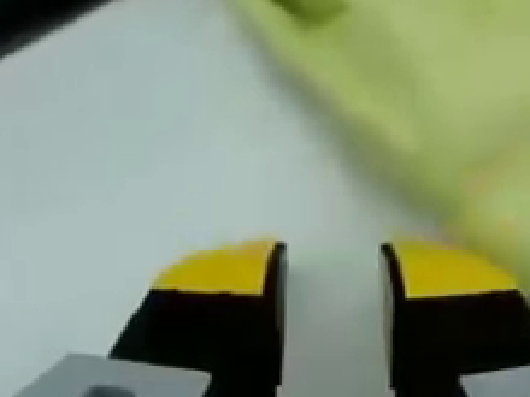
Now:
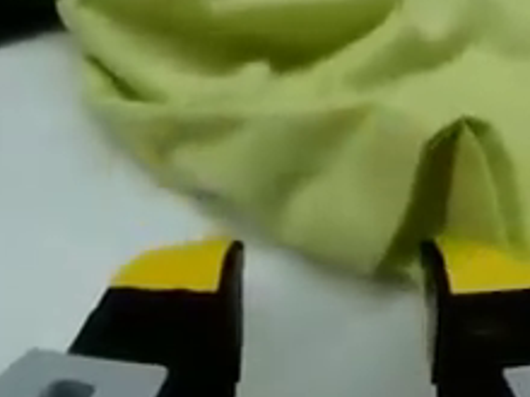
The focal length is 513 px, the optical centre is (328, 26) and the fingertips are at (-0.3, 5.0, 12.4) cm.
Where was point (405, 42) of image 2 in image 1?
out of view
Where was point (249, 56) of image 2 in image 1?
out of view
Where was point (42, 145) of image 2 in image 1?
[200, 78]
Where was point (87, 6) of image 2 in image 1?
out of view
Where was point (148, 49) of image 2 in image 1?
out of view
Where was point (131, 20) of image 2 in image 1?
out of view
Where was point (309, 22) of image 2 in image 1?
out of view
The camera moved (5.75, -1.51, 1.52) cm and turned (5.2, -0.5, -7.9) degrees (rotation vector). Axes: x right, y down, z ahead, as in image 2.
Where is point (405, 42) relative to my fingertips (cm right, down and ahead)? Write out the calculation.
Same point in image 1: out of view, so can't triangulate
Depth ≈ 19.3 cm
Right of the camera = (x - centre x) × depth / focal length = (405 - 328) × 19.3 / 513 = 2.9 cm
Down from the camera = (y - centre y) × depth / focal length = (42 - 26) × 19.3 / 513 = 0.6 cm
From the fingertips = (right, down, depth) - fingertips = (2.9, 0.6, 19.3) - (-0.3, 5.0, 12.4) = (3.2, -4.4, 6.9) cm
Would the fingertips close on that exact spot? no
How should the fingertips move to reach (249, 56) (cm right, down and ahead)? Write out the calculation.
Same point in image 1: out of view, so can't triangulate
Depth ≈ 18.2 cm
Right of the camera = (x - centre x) × depth / focal length = (249 - 328) × 18.2 / 513 = -2.8 cm
Down from the camera = (y - centre y) × depth / focal length = (56 - 26) × 18.2 / 513 = 1.1 cm
From the fingertips = (right, down, depth) - fingertips = (-2.8, 1.1, 18.2) - (-0.3, 5.0, 12.4) = (-2.5, -3.9, 5.8) cm
Would the fingertips close on that exact spot? no
